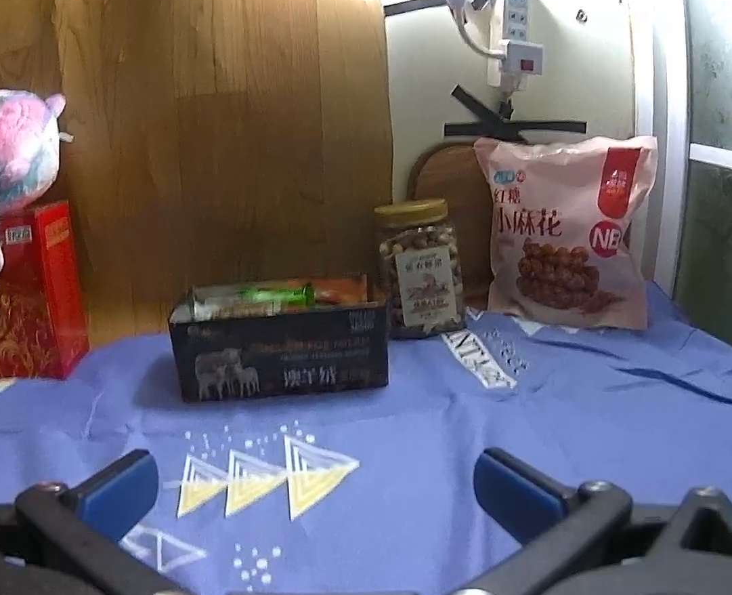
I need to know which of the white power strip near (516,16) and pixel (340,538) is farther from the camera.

Looks like the white power strip near (516,16).

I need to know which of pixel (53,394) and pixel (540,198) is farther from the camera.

Looks like pixel (540,198).

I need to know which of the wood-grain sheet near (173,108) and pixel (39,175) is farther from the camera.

Looks like the wood-grain sheet near (173,108).

